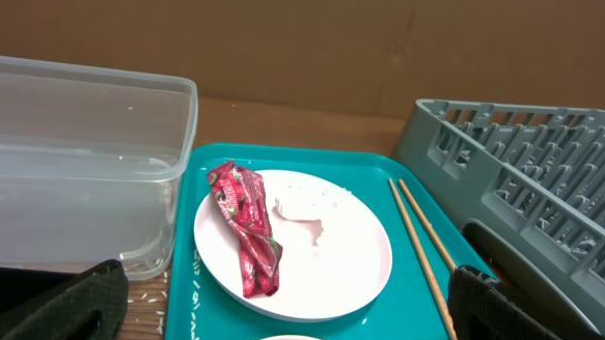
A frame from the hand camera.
1. Is the plate at x=333, y=274 right of the gripper or left of it? Use a full sentence.
Aligning the TCP with the plate at x=333, y=274 requires a shift to the right.
2. How far is the plate at x=333, y=274 in front of your fingers, counting only the gripper's forward direction? Use a full sentence.
The forward distance from the fingertips along the gripper's pointing direction to the plate at x=333, y=274 is 15.7 centimetres.
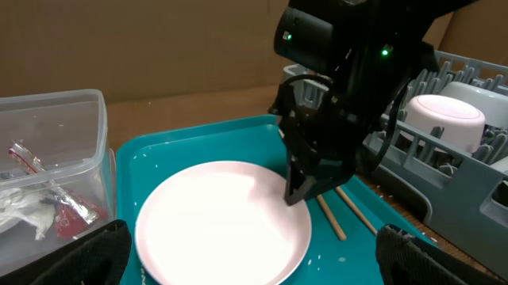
3. Is the plate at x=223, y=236 right of the gripper or left of it? Use a full sentence.
Aligning the TCP with the plate requires a shift to the left.
4. How far is the plate in front of your fingers, counting only the gripper's forward direction? Use a full sentence.
The forward distance from the fingertips along the gripper's pointing direction to the plate is 13.5 centimetres.
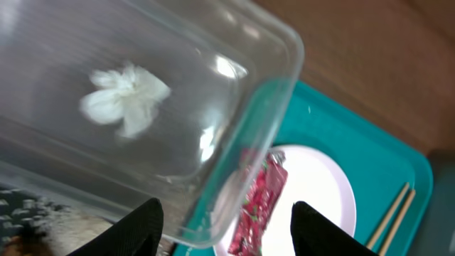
5. Is the plate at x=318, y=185 right of the gripper or left of it? Use a full sentence.
Aligning the TCP with the plate requires a shift to the right.
6. How far is the plate in front of your fingers, counting only the gripper's forward direction? Use a full sentence.
The forward distance from the fingertips along the gripper's pointing direction to the plate is 16.4 centimetres.
